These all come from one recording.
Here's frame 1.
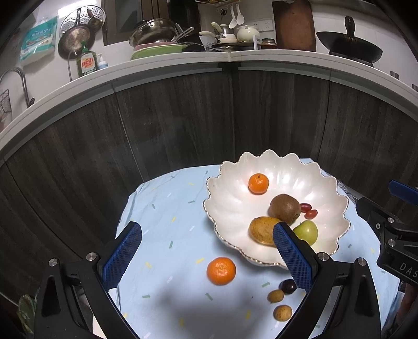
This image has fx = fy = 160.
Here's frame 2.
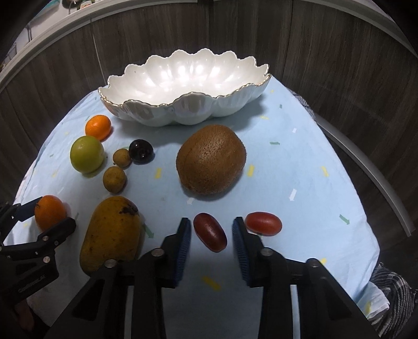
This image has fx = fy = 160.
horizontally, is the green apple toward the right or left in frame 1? Right.
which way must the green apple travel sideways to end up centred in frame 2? Right.
